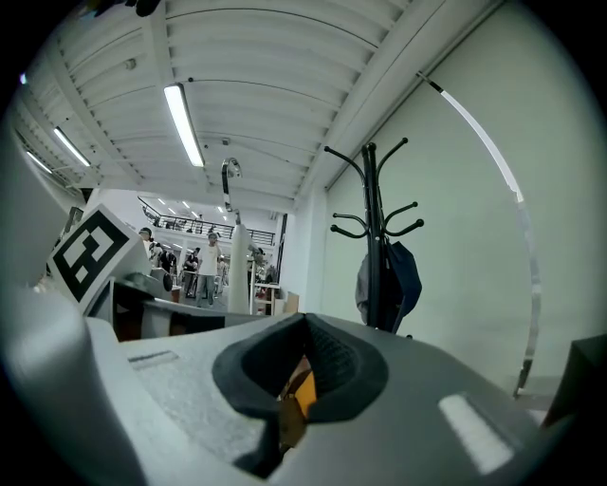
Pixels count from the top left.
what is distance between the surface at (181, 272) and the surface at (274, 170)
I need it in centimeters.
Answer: 397
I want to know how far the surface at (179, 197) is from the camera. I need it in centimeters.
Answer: 259
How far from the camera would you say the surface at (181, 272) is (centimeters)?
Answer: 344
